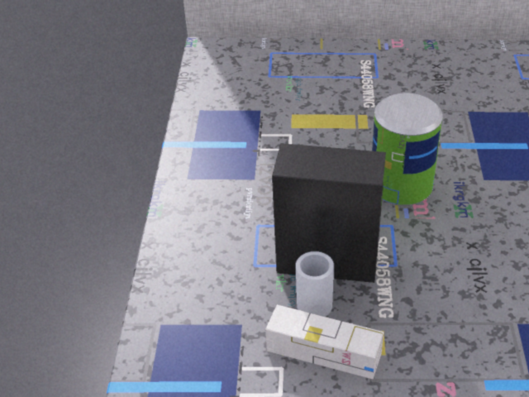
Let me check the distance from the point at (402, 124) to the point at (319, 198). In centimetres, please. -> 15
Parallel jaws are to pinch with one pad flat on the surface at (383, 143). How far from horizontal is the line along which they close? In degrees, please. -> 0
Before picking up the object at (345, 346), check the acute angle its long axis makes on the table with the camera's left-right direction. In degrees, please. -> 21
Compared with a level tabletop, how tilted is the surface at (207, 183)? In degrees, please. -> 0
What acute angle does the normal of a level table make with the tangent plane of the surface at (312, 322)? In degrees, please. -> 90
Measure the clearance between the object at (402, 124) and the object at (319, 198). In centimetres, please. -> 7
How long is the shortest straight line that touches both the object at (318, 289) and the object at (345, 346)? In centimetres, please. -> 2
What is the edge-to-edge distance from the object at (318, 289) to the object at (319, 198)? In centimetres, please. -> 2
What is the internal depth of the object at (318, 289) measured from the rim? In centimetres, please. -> 6
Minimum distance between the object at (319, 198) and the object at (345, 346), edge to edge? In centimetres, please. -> 7
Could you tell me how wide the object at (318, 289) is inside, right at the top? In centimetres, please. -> 3
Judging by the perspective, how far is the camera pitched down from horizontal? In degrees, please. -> 43
